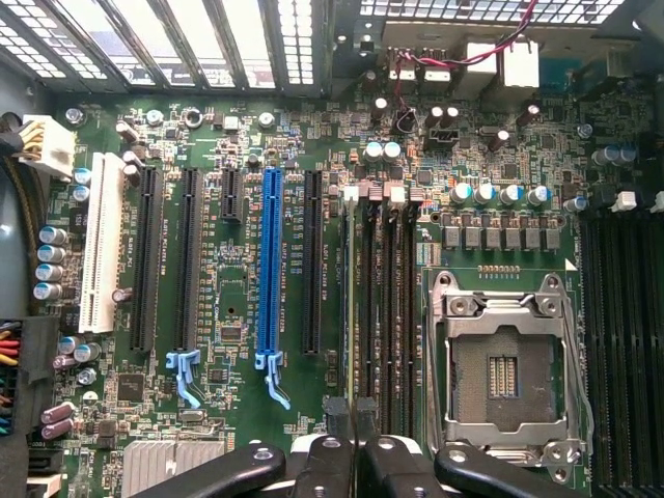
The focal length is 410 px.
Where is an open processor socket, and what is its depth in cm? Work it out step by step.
Location: (502, 374)
Opposite edges: (427, 374), (582, 378)
Span in the image = √((582 - 427)² + (378 - 374)²) = 155 px
True span ≈ 7.9 cm
Distance = focal length × true span / span in the image = 410 × 7.9 / 155 = 20.9 cm
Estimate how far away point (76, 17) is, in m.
0.160
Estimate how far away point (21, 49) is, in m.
0.179
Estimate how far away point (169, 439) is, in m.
0.197
